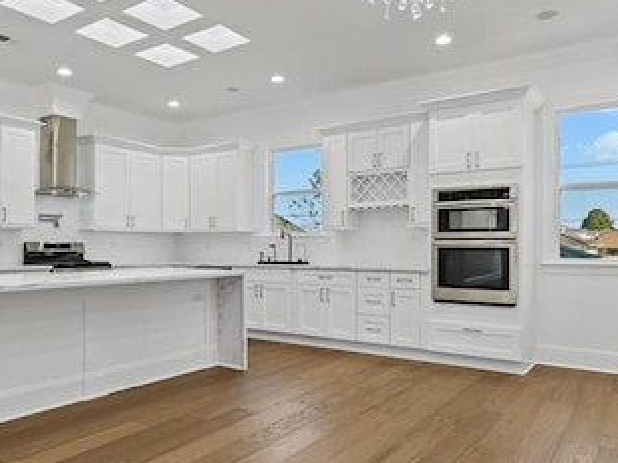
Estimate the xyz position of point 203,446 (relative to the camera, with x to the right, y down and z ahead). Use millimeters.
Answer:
(-593, 1201, 2873)

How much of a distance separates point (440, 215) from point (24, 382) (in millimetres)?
3905

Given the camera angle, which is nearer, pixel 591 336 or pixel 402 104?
pixel 591 336

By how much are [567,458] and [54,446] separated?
2.80 m

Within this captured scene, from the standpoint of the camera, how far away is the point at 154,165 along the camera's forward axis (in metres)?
7.37

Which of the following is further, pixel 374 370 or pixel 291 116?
pixel 291 116

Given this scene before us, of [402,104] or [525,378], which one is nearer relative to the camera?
[525,378]

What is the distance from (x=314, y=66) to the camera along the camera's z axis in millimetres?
5715

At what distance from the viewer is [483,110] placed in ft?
16.8

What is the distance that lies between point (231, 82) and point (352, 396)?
3.91m

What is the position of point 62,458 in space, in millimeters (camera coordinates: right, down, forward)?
(-1293, 1188, 2652)

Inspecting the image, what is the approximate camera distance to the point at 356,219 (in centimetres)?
644

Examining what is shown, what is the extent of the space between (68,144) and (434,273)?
4.44m

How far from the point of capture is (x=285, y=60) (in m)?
5.52

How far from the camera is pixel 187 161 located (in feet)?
24.8

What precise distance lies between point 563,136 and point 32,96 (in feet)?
19.3

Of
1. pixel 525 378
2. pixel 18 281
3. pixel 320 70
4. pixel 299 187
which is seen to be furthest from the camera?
pixel 299 187

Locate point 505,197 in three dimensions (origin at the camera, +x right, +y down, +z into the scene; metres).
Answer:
(1.79, -0.30, 4.98)

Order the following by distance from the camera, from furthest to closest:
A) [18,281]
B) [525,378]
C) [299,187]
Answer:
[299,187], [525,378], [18,281]

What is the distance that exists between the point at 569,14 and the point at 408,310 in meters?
2.95

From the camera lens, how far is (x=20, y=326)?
3256mm

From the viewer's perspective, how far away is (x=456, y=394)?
13.5 feet

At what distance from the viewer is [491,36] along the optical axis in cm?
495
